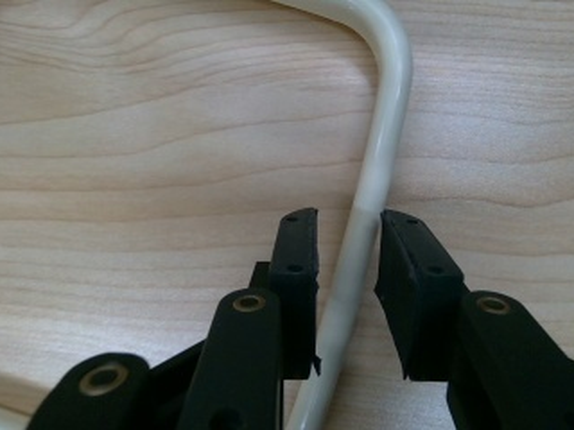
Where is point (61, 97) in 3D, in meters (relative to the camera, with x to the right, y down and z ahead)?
(-0.077, -0.040, 0.138)

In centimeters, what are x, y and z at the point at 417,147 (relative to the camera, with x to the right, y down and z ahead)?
(4.3, -2.2, 12.6)

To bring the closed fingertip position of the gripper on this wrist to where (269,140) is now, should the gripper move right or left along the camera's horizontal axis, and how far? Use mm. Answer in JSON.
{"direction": "left", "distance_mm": 22}

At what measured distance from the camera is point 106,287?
5.18 inches

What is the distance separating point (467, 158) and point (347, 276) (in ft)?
0.191

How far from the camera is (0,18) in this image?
0.468 ft

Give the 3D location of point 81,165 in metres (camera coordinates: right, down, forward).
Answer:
(-0.069, -0.017, 0.136)

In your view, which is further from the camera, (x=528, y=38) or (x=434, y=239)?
(x=528, y=38)

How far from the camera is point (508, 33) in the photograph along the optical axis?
126mm

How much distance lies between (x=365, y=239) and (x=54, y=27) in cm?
13.0

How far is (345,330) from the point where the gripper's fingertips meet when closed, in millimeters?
30

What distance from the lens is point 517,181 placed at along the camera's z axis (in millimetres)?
121

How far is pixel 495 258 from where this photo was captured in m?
0.120

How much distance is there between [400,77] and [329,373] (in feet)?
0.313

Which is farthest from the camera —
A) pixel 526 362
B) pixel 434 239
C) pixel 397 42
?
pixel 397 42

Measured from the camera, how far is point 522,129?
123 mm

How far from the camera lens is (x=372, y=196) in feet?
0.391

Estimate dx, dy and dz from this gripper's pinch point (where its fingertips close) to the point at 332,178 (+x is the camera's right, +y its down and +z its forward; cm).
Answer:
(-0.2, -1.9, 1.6)

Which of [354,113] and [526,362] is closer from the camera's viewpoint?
[526,362]

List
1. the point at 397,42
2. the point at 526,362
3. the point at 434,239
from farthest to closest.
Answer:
the point at 397,42, the point at 434,239, the point at 526,362

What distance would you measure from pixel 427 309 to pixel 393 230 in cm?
2.1

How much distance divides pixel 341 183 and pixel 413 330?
6.3 cm

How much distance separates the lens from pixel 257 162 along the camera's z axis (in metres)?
0.130

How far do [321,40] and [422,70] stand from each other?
0.035 metres

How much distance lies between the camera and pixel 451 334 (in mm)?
72

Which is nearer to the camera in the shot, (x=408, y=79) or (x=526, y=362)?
(x=526, y=362)

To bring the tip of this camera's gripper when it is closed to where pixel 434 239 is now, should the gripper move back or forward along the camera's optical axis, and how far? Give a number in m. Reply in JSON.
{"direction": "back", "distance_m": 0.030}
